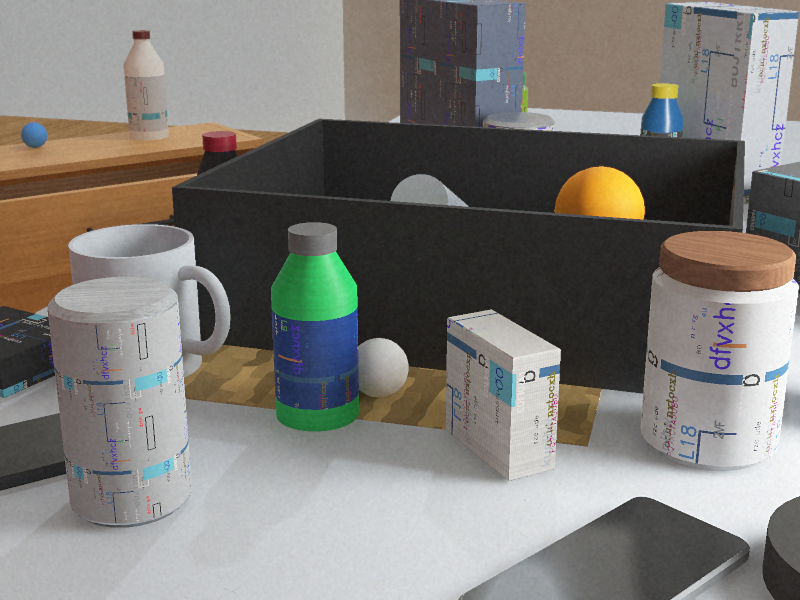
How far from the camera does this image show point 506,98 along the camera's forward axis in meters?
1.173

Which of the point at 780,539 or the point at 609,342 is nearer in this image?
the point at 780,539

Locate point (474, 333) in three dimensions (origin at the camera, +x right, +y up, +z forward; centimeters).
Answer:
(4.3, -2.0, 63.5)

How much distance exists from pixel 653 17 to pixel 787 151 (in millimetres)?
2792

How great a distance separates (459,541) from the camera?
0.567 metres

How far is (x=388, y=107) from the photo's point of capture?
572.5 cm

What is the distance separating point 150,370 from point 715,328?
0.308 meters

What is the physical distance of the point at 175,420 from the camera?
1.896ft

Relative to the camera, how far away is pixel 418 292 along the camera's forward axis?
0.765 m

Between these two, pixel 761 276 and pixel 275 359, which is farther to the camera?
pixel 275 359

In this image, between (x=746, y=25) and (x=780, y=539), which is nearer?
(x=780, y=539)

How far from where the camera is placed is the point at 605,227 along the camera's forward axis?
2.332ft

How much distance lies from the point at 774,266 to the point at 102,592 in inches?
15.42

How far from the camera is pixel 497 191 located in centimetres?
103.0

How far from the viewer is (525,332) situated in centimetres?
63.6

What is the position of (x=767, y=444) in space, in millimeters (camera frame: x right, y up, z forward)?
(215, -84, 636)

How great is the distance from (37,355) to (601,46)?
392.1 cm
